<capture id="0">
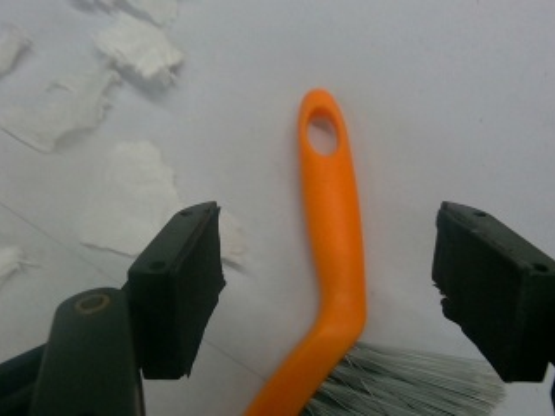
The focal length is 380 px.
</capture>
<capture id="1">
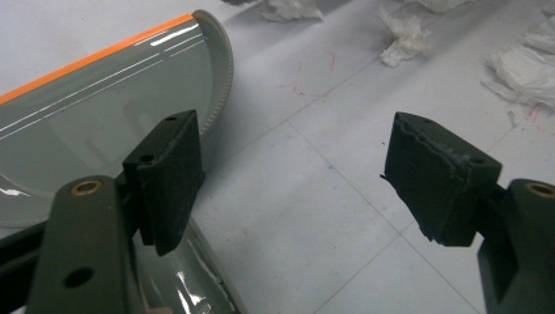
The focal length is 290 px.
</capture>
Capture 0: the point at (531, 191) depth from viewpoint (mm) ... 173
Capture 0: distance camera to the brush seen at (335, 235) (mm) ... 157
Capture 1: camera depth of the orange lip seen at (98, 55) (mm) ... 214
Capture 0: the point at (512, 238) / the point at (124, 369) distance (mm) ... 75
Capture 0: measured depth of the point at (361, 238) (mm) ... 162
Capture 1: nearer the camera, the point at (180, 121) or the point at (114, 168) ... point at (180, 121)
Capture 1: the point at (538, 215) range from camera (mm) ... 63
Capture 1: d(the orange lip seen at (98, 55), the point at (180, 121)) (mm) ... 169
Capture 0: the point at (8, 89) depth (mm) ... 206
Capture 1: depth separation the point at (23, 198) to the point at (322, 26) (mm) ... 62
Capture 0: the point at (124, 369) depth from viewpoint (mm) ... 53
